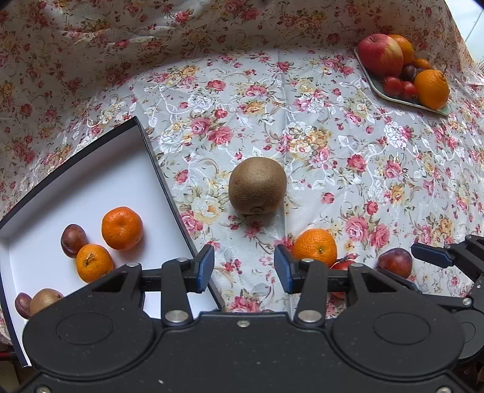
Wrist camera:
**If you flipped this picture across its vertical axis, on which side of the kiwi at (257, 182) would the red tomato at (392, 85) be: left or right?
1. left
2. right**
1

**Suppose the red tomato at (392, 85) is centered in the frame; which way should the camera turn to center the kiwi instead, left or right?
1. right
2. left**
2

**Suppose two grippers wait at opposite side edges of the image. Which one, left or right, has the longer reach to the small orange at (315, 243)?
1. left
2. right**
1

